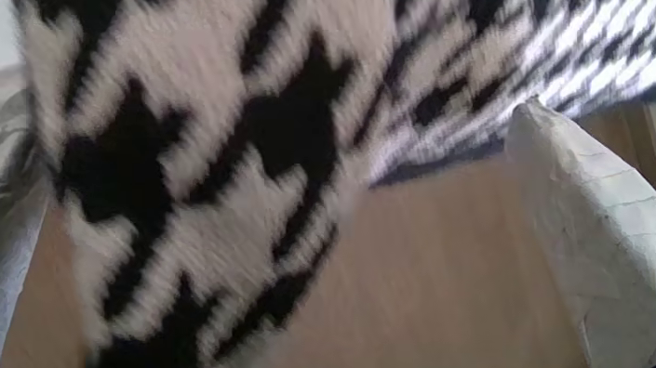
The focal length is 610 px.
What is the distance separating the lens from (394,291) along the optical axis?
1099 mm

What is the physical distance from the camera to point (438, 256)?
1.228 metres

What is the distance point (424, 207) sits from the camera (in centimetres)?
121.2

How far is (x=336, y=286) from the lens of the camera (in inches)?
38.54

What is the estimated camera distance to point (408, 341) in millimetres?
1118

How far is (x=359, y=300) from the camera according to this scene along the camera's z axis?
1.023m

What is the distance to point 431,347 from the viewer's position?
117.6 centimetres

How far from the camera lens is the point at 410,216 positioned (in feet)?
3.813

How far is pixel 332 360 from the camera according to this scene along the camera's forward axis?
3.149ft
